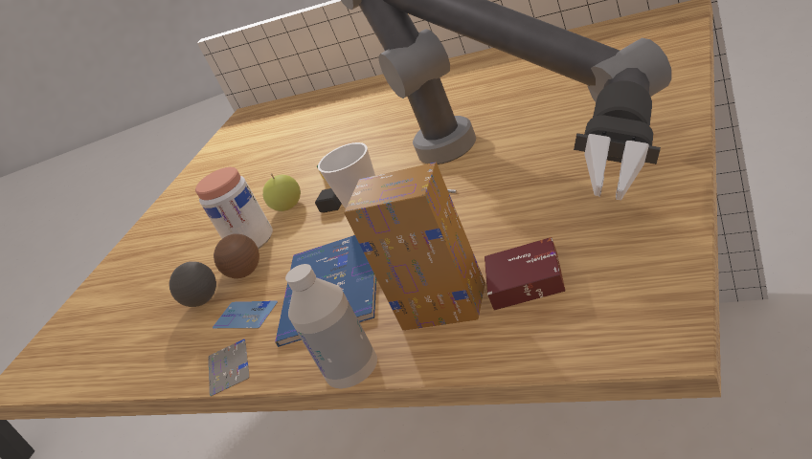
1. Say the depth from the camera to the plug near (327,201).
124.7 centimetres
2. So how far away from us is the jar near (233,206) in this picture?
119.8 centimetres
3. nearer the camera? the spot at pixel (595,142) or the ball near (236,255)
the spot at pixel (595,142)
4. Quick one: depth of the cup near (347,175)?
115.2 centimetres
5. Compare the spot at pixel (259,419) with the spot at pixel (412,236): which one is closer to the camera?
the spot at pixel (412,236)
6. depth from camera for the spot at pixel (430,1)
113.2 centimetres
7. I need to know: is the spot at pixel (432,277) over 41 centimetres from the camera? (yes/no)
yes
